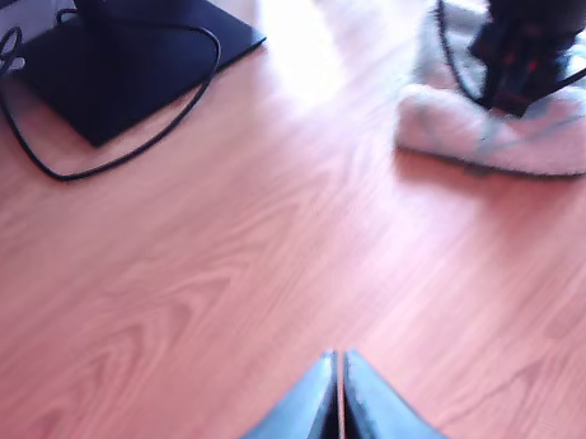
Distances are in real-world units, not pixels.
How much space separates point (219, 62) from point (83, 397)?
298 millimetres

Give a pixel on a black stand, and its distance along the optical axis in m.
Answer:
[122,52], 0.531 m

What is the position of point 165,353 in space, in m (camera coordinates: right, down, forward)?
(-0.074, 0.078, 0.336)

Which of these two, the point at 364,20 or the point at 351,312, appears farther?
the point at 364,20

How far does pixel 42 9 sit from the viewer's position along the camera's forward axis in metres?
0.554

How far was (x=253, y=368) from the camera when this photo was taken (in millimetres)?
321

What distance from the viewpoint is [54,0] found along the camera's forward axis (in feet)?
1.828

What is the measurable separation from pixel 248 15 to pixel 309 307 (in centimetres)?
33.3

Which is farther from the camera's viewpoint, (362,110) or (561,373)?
(362,110)

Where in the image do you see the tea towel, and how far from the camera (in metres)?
(540, 141), 0.364 metres

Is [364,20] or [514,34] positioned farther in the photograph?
[364,20]

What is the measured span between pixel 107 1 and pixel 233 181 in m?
0.290

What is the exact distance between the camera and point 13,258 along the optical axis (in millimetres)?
401

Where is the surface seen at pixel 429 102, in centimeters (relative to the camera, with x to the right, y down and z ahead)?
(9.2, -7.9, 38.9)

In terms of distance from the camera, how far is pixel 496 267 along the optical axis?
34.0 cm

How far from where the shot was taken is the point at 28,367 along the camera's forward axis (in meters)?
0.343

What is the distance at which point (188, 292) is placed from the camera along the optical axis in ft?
1.188

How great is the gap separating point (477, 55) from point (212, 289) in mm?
227

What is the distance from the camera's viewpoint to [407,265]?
351 mm
